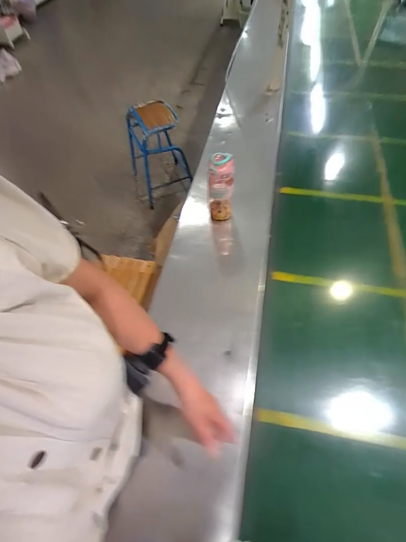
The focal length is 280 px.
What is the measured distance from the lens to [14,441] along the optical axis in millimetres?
197

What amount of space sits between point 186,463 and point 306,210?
125.0cm

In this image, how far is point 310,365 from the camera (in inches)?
26.76

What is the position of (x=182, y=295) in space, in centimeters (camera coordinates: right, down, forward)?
(-5.5, 6.5, 76.2)

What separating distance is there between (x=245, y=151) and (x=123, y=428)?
102.9cm

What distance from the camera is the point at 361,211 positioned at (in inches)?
52.02

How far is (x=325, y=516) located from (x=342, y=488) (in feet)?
0.195

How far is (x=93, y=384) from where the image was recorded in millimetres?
239

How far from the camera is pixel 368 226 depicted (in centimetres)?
133.1

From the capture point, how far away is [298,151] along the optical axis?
42.31 inches

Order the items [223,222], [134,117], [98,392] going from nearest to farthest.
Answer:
[98,392] → [223,222] → [134,117]

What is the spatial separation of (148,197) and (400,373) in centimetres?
159.1

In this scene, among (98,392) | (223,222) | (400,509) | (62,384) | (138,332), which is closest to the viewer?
(62,384)

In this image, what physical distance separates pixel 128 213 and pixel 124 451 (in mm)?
1545

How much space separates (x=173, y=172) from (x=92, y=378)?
1845 millimetres

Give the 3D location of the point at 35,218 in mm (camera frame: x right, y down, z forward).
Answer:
(-168, -53, 283)

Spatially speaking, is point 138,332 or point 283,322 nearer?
point 138,332

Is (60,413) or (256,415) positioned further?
(256,415)

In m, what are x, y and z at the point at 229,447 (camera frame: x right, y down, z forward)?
(0.048, 0.322, 0.515)

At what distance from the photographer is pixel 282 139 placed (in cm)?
107.8

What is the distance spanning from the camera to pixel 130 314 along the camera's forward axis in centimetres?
40.4

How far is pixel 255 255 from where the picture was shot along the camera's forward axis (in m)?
1.217

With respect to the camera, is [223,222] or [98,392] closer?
[98,392]
